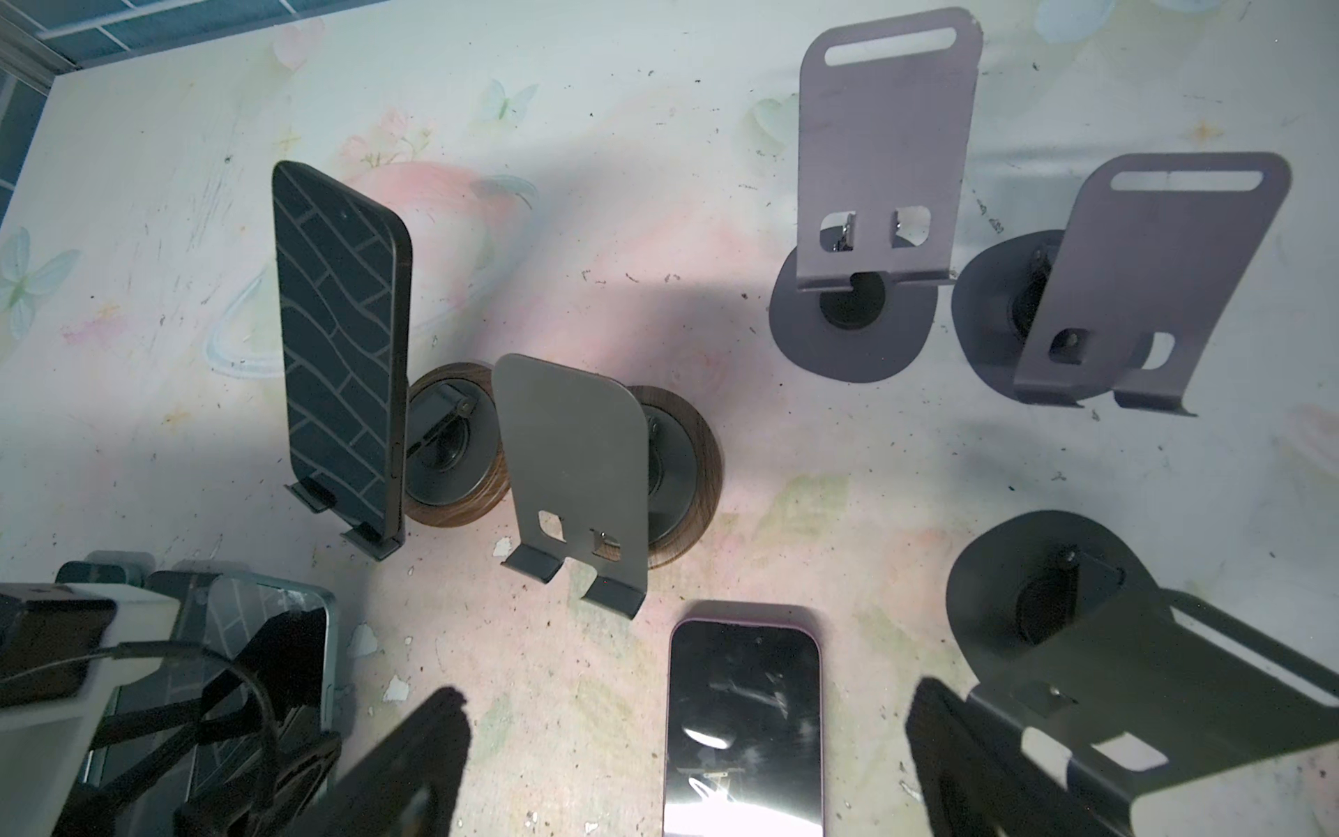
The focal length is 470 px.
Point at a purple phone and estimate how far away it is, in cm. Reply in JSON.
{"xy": [745, 717], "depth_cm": 21.8}
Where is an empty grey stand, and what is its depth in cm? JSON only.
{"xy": [572, 464], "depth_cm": 19.0}
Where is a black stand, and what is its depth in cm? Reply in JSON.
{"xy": [1072, 630], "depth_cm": 14.7}
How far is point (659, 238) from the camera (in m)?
0.29
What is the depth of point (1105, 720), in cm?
15.8
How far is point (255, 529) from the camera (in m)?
0.31
